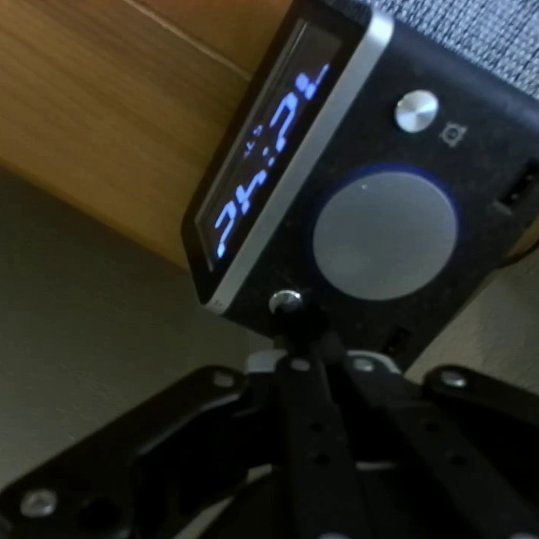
breadth of the large grey round disc: 3.9 cm.
the alarm clock at (x=296, y=225) distance from the large grey round disc at (x=386, y=236): 2.5 cm.
